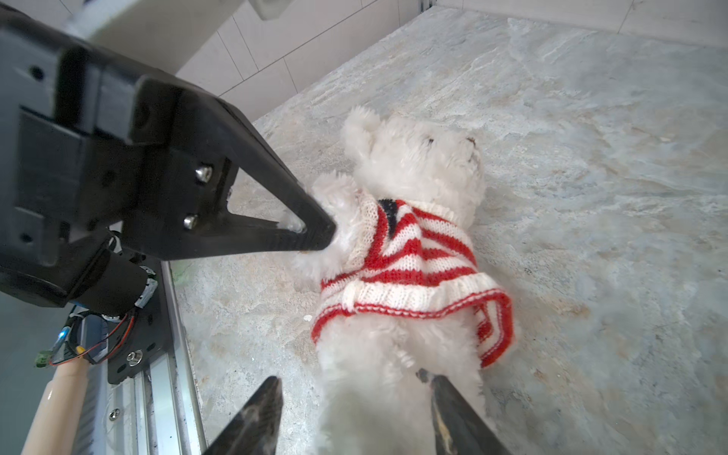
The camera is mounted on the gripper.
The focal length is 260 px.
The side offset from the fingertips to the red-and-white striped knit garment at (413,251) works out to 35 millimetres right.
The end-effector-frame vertical offset from the gripper line to the red-and-white striped knit garment at (413,251) comes out to 23 millimetres up.
The gripper's remaining advance to be level with the red-and-white striped knit garment at (413,251) is 57 millimetres.
